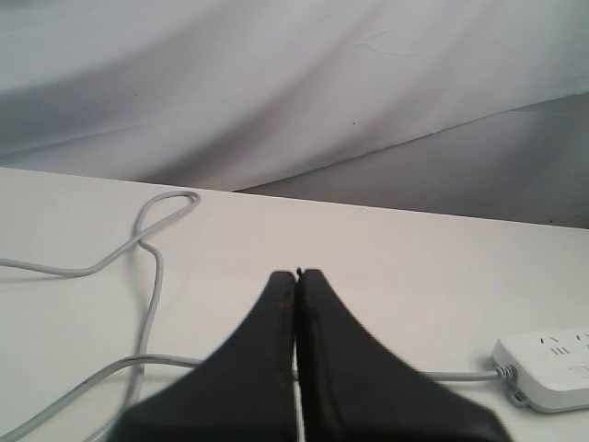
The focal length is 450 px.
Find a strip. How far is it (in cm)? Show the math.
Location: (551, 369)
Edge pixels: (539, 333), (545, 413)
Apparent span = √((545 − 539)² + (413 − 333)²) = 80 px
True span ≈ 7.4 cm
Depth = focal length × true span / apparent span = 450 × 7.4 / 80 = 41.6 cm
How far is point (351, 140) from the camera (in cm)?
97.2
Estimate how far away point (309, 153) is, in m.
0.975
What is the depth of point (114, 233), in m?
0.578
